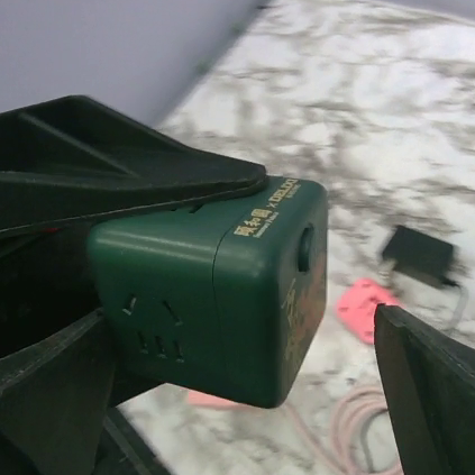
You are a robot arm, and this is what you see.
Input: If the pink square socket block at (357, 304) shifted slightly right in the frame, would the horizontal distance between the pink square socket block at (357, 304) and the dark green socket cube at (213, 289) shrink?
[A] no
[B] yes
Output: A
Input: Suppose the dark green socket cube at (213, 289) stays put and the pink square socket block at (357, 304) is blown away from it. Would the pink square socket block at (357, 304) drift to the right in the photo?
[A] yes
[B] no
Output: A
Input: Nudging the black adapter plug so it sits nearer the image's vertical centre line means moving it which way, left or right?
[A] left
[B] right
Output: A
Input: Suppose a depth-based mist overlay is applied to the picture. Which of the dark green socket cube at (213, 289) or the black adapter plug would be hidden less by the mist?
[A] the black adapter plug
[B] the dark green socket cube
Output: B
